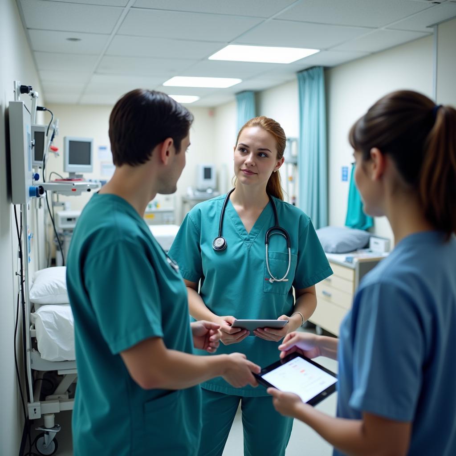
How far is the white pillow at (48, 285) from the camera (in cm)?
263.7
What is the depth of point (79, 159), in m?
4.176
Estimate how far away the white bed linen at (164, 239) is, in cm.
471.5
